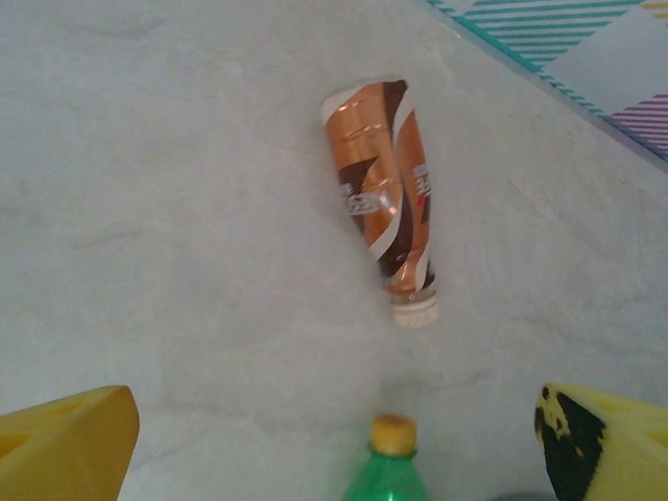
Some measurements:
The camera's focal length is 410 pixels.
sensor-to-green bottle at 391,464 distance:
0.260 m.
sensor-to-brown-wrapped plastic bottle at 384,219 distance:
0.258 m.
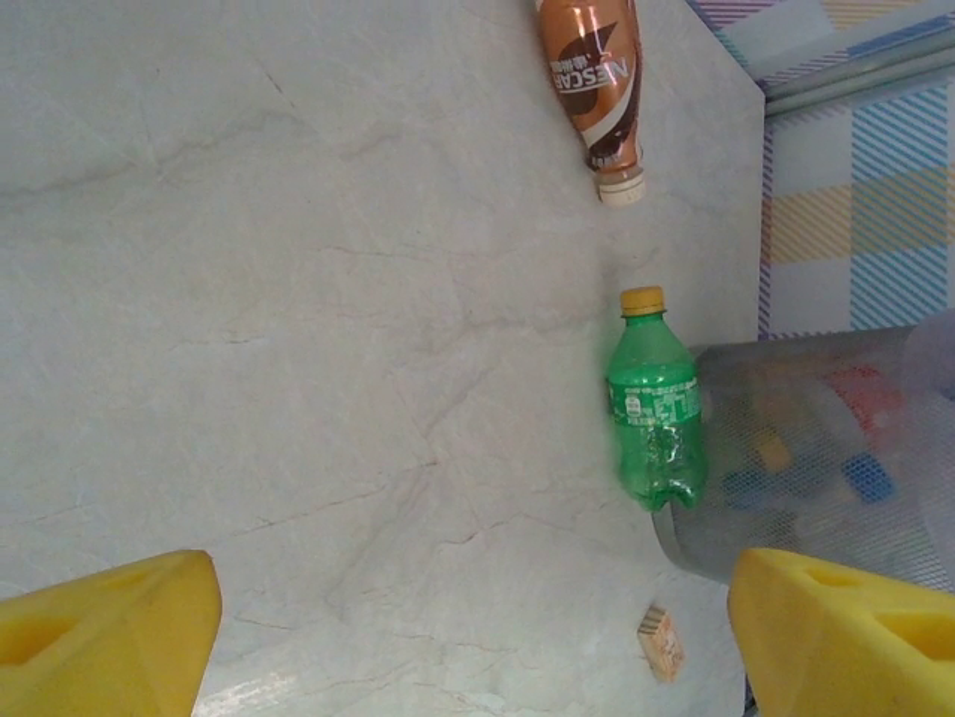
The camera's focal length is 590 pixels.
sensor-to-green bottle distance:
0.401 m.
